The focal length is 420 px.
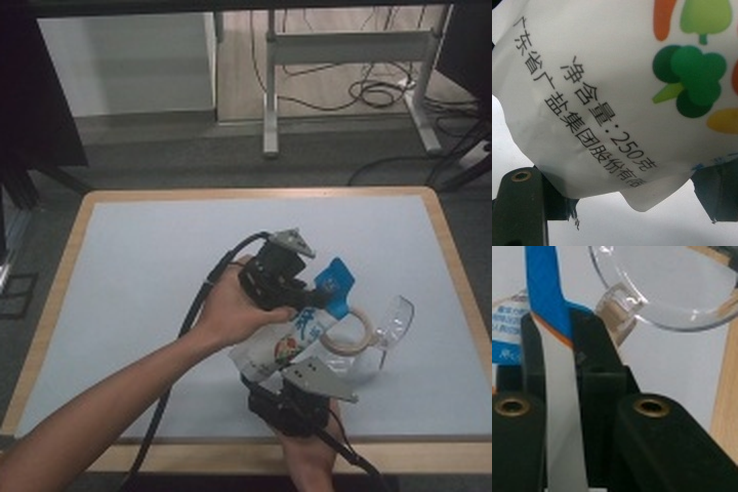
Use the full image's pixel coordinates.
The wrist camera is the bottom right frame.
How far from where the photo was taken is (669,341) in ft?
1.123

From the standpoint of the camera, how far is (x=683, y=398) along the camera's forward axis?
32.5 centimetres

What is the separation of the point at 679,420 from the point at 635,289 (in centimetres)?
12.5

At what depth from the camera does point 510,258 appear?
0.320 metres

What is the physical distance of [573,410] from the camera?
8.8 centimetres

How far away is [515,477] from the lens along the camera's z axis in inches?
2.34

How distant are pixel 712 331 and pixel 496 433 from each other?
0.318 meters

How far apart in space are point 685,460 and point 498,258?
0.287 metres

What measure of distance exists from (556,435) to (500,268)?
0.258 m

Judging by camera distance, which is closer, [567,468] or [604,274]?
[567,468]

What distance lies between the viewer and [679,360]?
0.338 meters

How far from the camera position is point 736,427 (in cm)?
34.4

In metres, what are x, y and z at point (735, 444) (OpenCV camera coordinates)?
(0.086, 0.056, 0.336)

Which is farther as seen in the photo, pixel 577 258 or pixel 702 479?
pixel 577 258

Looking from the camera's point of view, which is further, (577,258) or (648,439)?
(577,258)

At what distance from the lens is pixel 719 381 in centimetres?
35.5

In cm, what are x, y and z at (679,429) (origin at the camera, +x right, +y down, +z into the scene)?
(1.0, 1.0, 7.5)
